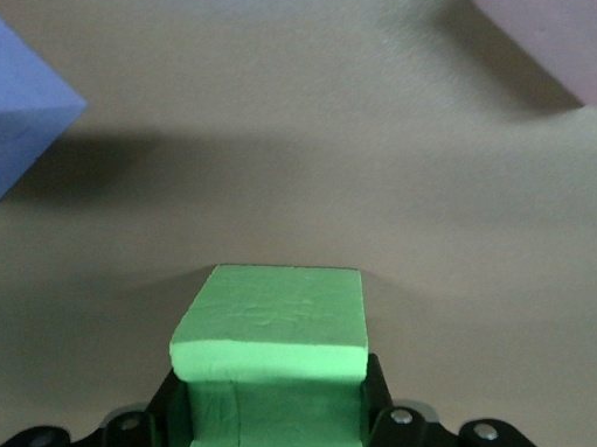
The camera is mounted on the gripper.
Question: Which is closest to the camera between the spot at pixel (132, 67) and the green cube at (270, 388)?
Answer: The green cube at (270, 388)

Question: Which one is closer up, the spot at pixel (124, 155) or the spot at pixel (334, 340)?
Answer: The spot at pixel (334, 340)

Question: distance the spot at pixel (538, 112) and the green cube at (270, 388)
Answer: 140 millimeters

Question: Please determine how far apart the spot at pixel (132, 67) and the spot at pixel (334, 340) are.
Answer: 124 millimeters

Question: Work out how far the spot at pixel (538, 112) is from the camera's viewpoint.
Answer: 170 millimeters

